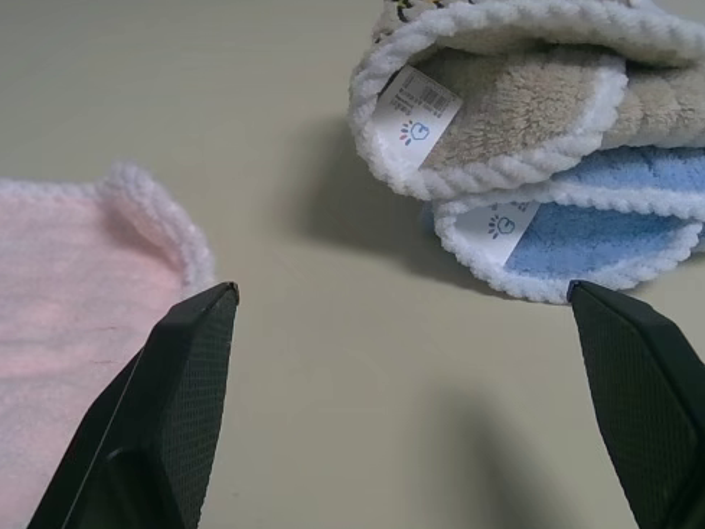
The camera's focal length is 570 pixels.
Looking at this photo, what's the depth of the surface at [378, 59] in cm? Write numbers in words. Answer: seventeen centimetres
How far into the scene is the surface at [147, 42], counting from the camera in cm? Write numbers in words. Answer: forty-six centimetres
How much distance lies between the surface at [307, 127] and the surface at [147, 42], point to point in cm? Write numbers in words. Answer: twenty-two centimetres
what depth is the surface at [441, 312] at
Use cm. Write numbers in words. Answer: twenty centimetres
Between the surface at [434, 283] and the surface at [597, 113], what's closest to the camera? Answer: the surface at [597, 113]
